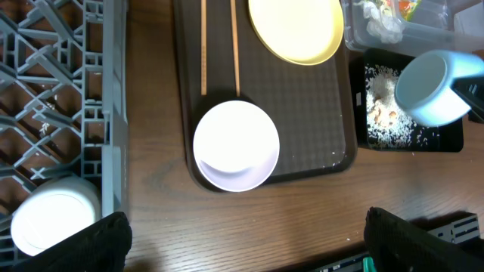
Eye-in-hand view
**Would the white bowl @ (x=236, y=138) go between two walls 52mm apart?**
No

**Depth estimate for the white bowl @ (x=236, y=138), please. Roughly is fine.**
364mm from the camera.

